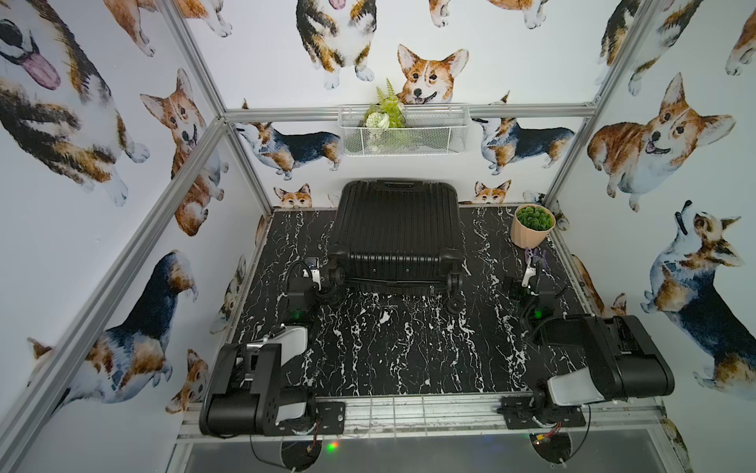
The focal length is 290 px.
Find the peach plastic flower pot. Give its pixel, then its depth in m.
(525, 237), 1.039 m
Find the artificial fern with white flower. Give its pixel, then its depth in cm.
(378, 121), 84.4 cm
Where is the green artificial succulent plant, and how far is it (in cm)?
(535, 218), 104.7 cm
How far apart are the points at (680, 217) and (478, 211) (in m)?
0.627
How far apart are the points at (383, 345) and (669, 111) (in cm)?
97.2
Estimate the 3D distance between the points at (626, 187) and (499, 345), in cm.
60.1
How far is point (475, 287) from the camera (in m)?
0.999
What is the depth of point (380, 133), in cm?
87.4
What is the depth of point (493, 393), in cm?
79.6
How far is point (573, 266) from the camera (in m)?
1.111
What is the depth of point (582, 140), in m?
1.018
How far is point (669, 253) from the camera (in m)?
0.738
